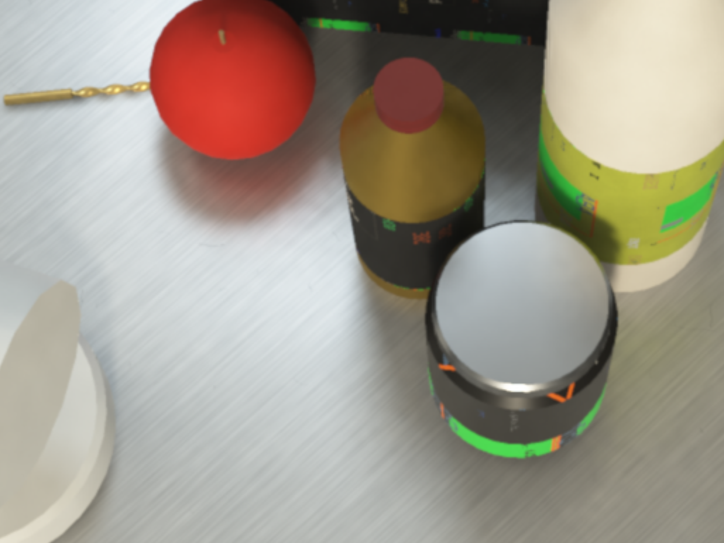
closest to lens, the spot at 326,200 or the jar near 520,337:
The jar near 520,337.
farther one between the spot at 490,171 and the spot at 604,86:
The spot at 490,171.
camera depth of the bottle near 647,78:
78.3 centimetres.
